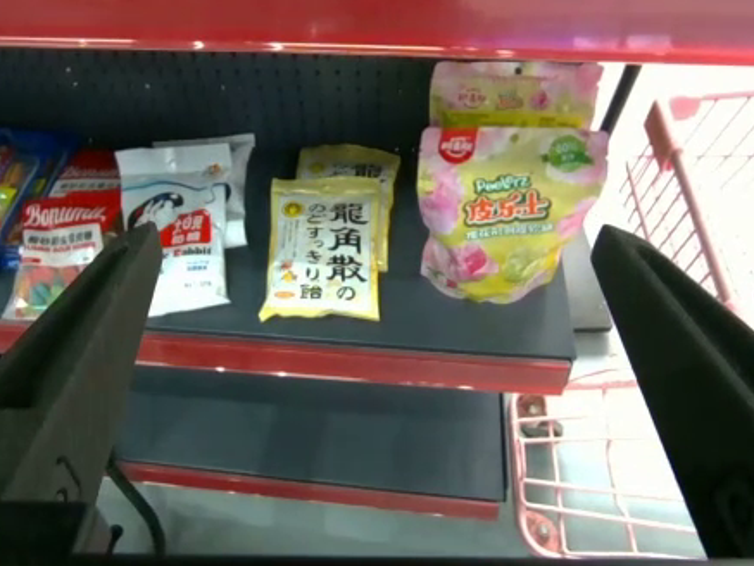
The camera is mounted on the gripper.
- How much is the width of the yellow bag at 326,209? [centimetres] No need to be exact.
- 12 cm
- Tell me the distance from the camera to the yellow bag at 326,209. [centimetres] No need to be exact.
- 68 cm
